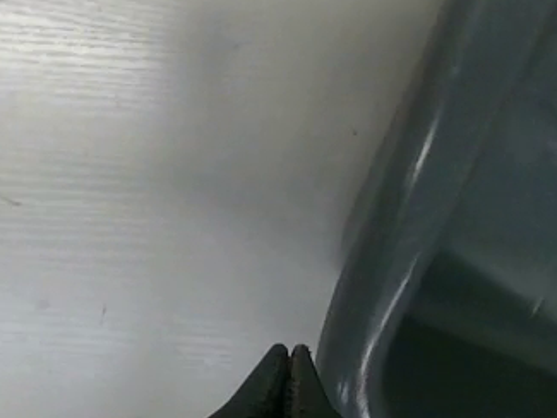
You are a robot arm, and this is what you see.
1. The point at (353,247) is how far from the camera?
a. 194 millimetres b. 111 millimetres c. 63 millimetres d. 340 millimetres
a. 194 millimetres
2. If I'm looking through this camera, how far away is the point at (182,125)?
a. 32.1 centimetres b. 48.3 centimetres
a. 32.1 centimetres
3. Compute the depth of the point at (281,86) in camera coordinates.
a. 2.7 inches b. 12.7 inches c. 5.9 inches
b. 12.7 inches
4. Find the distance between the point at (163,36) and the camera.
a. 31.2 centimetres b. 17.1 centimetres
a. 31.2 centimetres
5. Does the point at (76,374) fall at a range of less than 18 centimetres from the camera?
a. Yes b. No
b. No
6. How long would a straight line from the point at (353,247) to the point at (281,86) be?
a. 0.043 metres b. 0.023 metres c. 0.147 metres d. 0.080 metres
c. 0.147 metres
